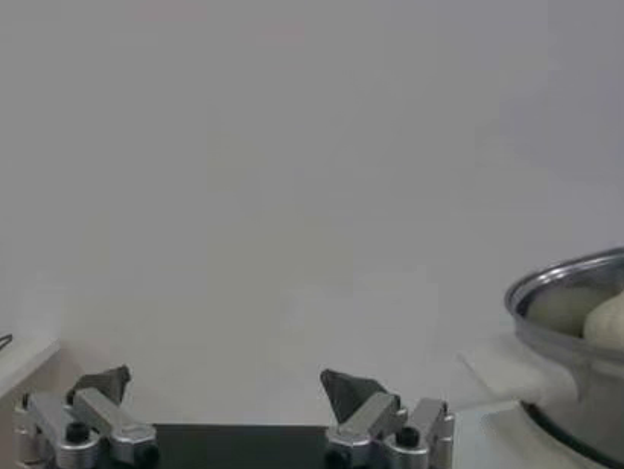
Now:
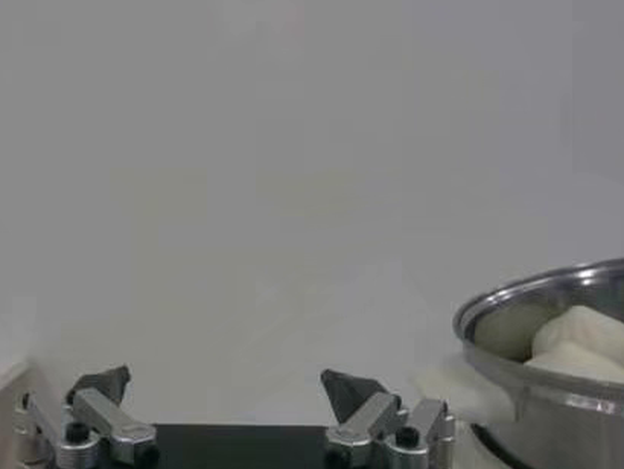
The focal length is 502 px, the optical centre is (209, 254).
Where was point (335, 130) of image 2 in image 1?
[372, 106]
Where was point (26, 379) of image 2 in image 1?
[57, 361]
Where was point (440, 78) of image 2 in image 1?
[483, 51]
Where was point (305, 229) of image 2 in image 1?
[339, 208]
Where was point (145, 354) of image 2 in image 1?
[176, 335]
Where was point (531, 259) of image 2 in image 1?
[577, 240]
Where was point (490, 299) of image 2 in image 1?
[543, 277]
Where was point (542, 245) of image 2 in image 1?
[589, 225]
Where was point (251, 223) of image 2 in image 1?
[284, 202]
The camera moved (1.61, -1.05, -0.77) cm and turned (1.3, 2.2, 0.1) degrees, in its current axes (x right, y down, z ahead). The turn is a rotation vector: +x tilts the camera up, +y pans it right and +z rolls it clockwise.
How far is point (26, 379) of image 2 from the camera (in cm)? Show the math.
In image 1: (57, 361)
Lens distortion: small
Without the rotation = (57, 361) rotated by (-1.3, -2.2, -0.1) degrees = (35, 375)
Shift in x = 35 - 26 = 9 px, too small to triangulate
Estimated depth ≈ 71.4 cm
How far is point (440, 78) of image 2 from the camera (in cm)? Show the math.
In image 1: (483, 51)
Lens distortion: small
Without the rotation = (483, 51) rotated by (-1.3, -2.2, -0.1) degrees = (456, 68)
Shift in x = 456 - 440 = 16 px
Pixels from centre = 456 - 209 = 247 px
Depth = (focal length · move right - pixels from centre · move ahead) / shift = (502 · 1.61 - 247 · (-0.77)) / 16 = (808.22 - (-190.19)) / 16 = 998.41 / 16 = 62.4 cm
